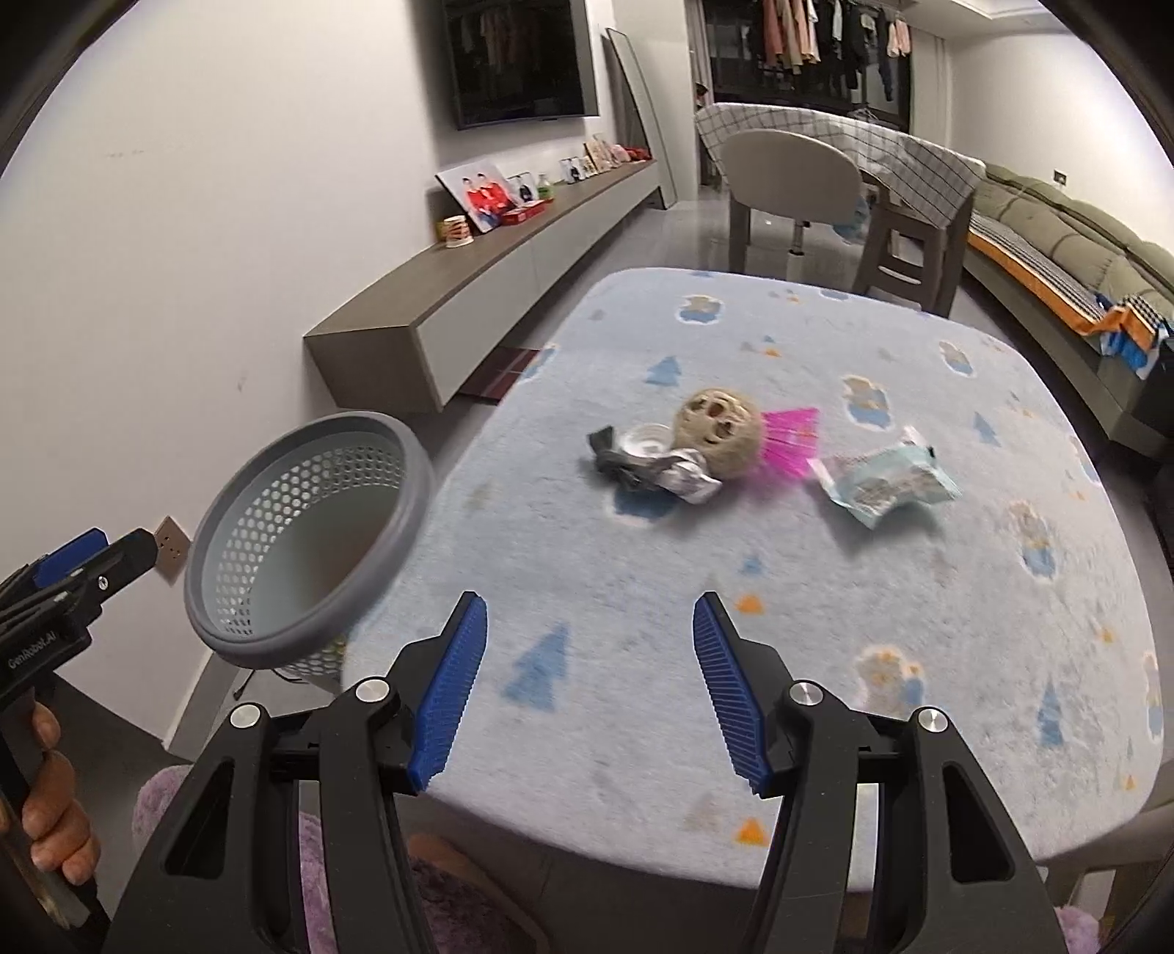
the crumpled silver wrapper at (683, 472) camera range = 11 inches.
